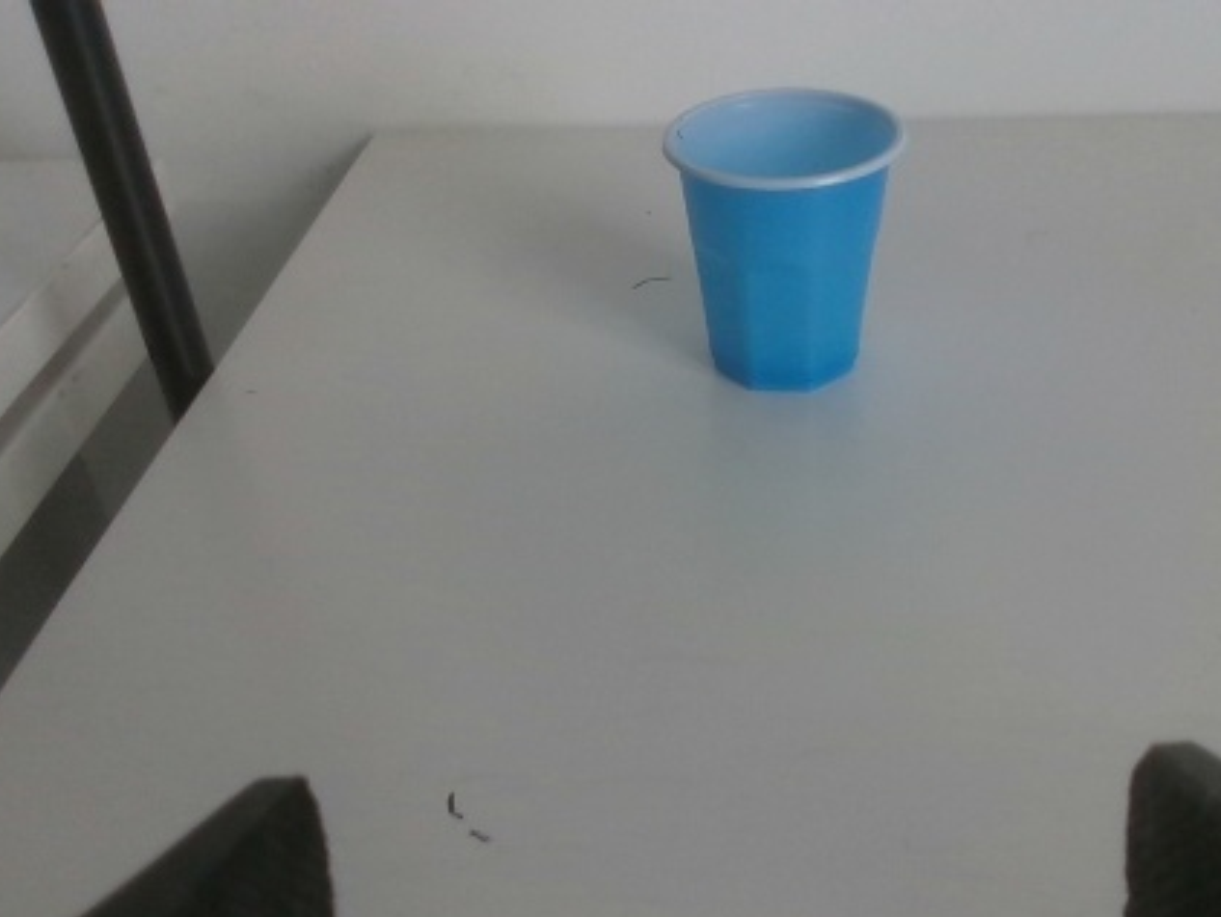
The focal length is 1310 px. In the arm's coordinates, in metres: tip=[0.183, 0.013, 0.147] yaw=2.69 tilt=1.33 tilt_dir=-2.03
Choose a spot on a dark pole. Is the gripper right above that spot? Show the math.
Dark pole: at (117, 189)
Where the gripper would land: below the picture
Gap right in the picture ≈ -0.180 m
Gap up in the picture ≈ 0.315 m
Picture right, in the arm's axes = (cos(yaw), sin(yaw)) = (cos(2.69), sin(2.69)) = (-0.900, 0.436)
Picture up, in the arm's axes = (-sin(yaw), cos(yaw)) = (-0.436, -0.900)
Move = gap right · picture right + gap up · picture up = -0.180 · (-0.900, 0.436) + 0.315 · (-0.436, -0.900) = (0.025, -0.362) m
Goal = tip + move = (0.183, 0.013) + (0.025, -0.362) = (0.208, -0.349) m
Length of the move = √(0.025² + (-0.362)²) = 0.363 m
Lined up (within 0.02 m)? 0.363 ≥ 0.02, so no
